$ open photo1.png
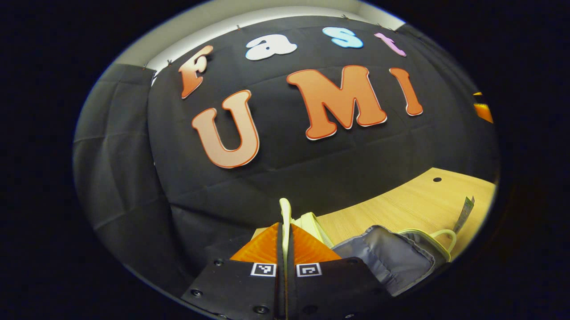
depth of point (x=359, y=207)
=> 24.0 in
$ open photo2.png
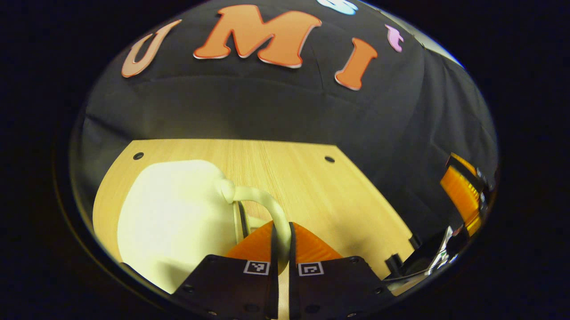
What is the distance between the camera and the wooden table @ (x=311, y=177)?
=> 22.4 in
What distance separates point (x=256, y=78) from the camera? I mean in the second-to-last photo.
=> 19.7 in
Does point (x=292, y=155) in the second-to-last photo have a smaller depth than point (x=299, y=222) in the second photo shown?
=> no
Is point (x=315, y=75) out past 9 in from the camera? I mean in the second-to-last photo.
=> yes
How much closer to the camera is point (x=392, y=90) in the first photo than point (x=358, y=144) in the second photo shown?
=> 15.0 in
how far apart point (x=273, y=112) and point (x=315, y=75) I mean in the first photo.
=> 10.1 in
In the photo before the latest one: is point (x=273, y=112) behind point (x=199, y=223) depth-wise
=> no
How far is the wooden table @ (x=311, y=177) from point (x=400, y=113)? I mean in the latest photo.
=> 30.8 in
